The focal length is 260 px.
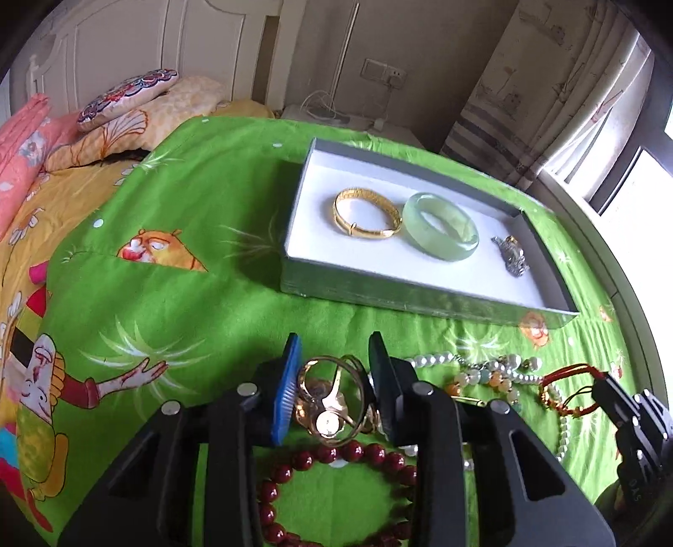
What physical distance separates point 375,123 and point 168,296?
2.917 feet

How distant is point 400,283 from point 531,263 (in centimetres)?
23.4

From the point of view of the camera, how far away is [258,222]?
186 mm

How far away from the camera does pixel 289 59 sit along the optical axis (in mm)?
662

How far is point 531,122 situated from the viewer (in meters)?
0.52

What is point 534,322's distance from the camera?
18.0 cm

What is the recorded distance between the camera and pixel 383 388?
86 millimetres

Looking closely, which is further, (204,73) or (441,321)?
(204,73)

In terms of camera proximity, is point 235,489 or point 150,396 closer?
point 235,489

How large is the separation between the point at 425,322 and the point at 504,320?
78 mm

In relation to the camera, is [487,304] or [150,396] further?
[487,304]

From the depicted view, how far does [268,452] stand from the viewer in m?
0.10

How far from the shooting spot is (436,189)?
272 mm

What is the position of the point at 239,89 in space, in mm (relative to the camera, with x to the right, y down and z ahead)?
(-360, -700, 735)

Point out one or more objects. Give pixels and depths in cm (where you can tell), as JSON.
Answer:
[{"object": "gold bangle", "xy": [366, 212]}, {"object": "dark red bead bracelet", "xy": [336, 483]}, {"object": "red cord bracelet", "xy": [565, 389]}, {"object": "silver brooch", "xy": [510, 256], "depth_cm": 23.7}, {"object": "grey tray", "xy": [420, 298], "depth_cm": 15.2}, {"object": "jade bangle", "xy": [440, 226]}]

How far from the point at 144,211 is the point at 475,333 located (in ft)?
0.91

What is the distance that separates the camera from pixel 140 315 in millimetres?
118

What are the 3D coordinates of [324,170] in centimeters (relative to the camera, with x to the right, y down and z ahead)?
(-1.1, -10.8, 24.7)
